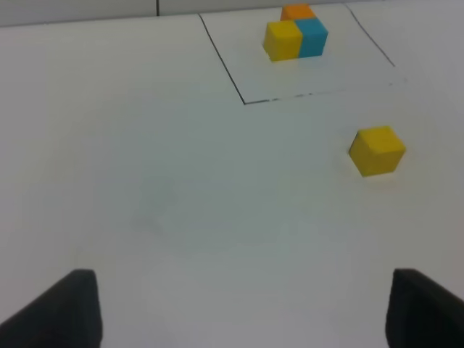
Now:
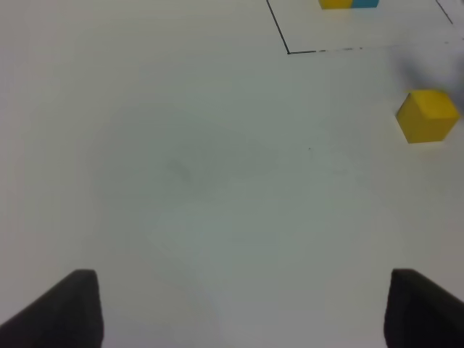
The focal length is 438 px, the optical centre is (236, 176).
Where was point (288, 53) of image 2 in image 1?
[244, 103]
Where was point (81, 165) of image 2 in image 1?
[51, 228]
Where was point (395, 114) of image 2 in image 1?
[347, 151]
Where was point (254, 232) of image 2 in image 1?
[226, 276]
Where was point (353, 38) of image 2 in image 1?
[303, 85]
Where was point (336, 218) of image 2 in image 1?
[303, 255]
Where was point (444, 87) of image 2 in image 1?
[390, 123]
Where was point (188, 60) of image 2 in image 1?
[151, 118]
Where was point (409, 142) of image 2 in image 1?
[363, 176]
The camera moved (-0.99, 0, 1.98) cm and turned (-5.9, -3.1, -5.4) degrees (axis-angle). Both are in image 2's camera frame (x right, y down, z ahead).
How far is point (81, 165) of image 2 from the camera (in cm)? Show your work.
Match in image 1: (51, 228)
Lens distortion: small
Without the rotation = (51, 228) rotated by (5.9, 3.1, 5.4) degrees = (77, 166)
Disparity in x = 77 - 81 = -4 px, too small to triangulate
Depth: about 41.2 cm
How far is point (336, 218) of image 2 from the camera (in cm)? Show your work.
Match in image 1: (303, 255)
Lens distortion: small
Without the rotation = (303, 255) rotated by (5.9, 3.1, 5.4) degrees = (321, 217)
Disparity in x = 321 - 336 = -15 px
Pixels from centre = 321 - 236 = 85 px
Depth = (focal length * move right - pixels from centre * move ahead) / disparity = (438 * (-0.99) - 85 * 1.98) / (-15) = (-433.62 - 168.3) / (-15) = -601.92 / (-15) = 40.1 cm
